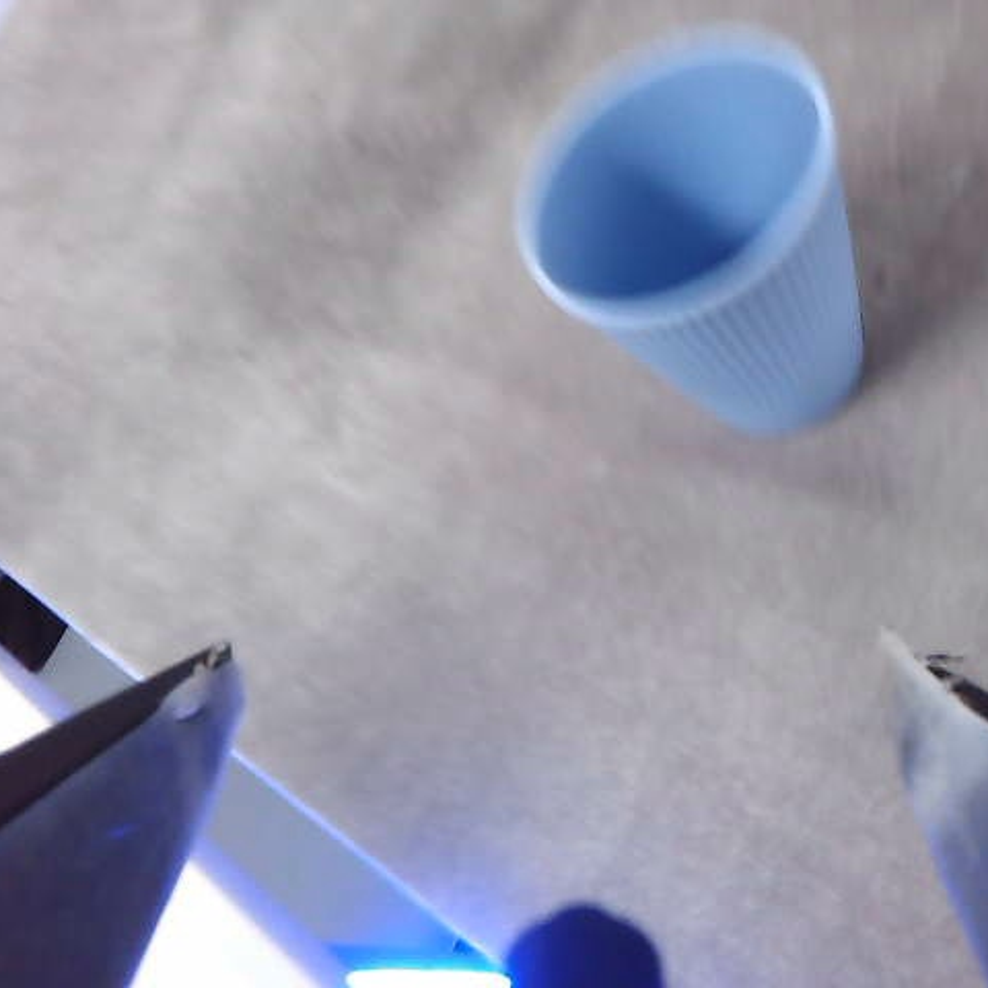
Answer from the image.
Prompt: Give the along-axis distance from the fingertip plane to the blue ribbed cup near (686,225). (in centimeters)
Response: 18.8

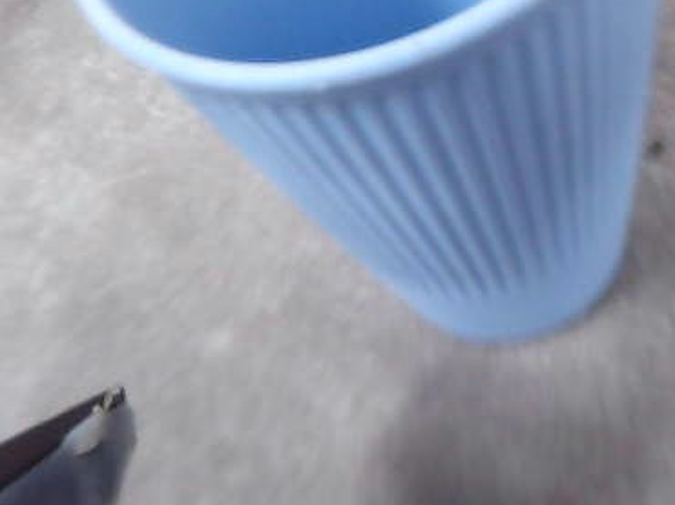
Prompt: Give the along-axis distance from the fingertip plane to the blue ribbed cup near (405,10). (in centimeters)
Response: 6.4

